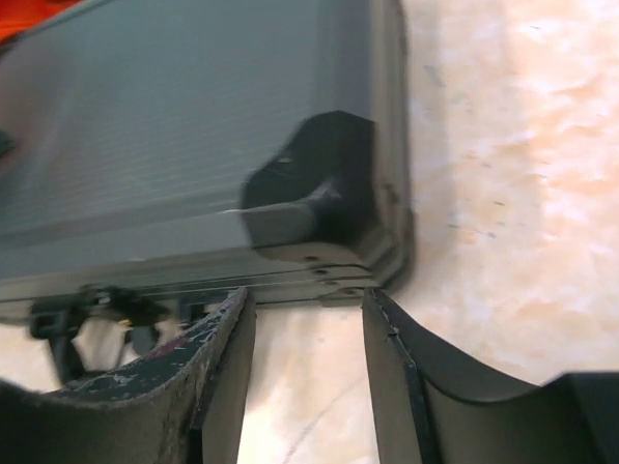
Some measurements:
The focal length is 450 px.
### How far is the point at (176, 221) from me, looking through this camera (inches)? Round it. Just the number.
7

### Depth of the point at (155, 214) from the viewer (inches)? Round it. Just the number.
7

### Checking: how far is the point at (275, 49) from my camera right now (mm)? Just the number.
206

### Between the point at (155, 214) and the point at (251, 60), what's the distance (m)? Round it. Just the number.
0.08

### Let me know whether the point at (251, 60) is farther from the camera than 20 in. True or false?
False

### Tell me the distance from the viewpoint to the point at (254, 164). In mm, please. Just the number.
179

